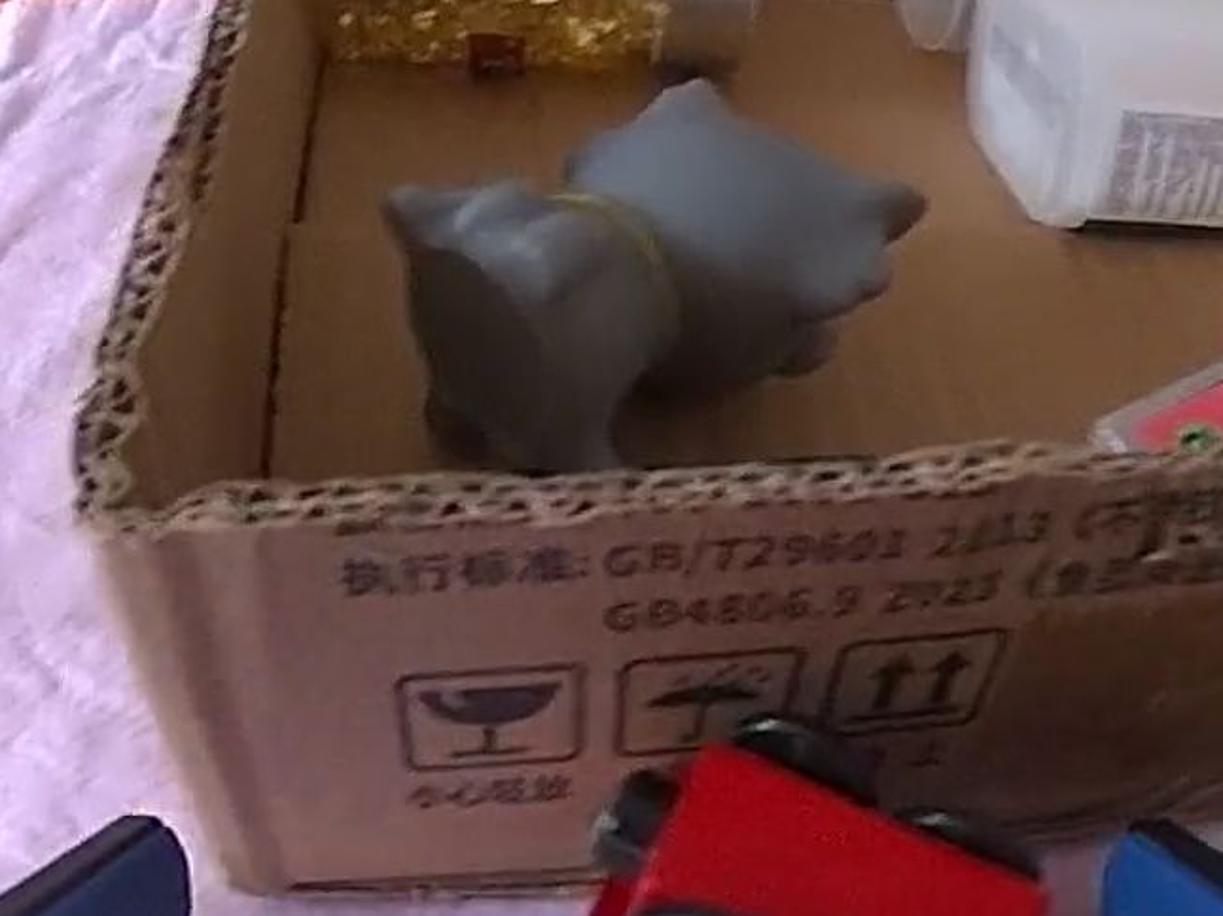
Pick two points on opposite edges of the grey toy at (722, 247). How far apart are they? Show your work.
Physical span ≈ 7.6 cm
Edges: (424, 358), (900, 182)
Span in the image = √((900 - 424)² + (358 - 182)²) = 507 px
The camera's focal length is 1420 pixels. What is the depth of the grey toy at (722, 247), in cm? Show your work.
Distance = focal length · physical span / span in the image = 1420 · 7.6 / 507 = 21.3 cm
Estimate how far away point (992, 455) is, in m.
0.141
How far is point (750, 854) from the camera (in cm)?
14.2
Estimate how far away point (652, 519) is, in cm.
13.4
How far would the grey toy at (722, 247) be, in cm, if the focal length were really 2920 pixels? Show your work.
Distance = focal length · physical span / span in the image = 2920 · 7.6 / 507 = 43.8 cm
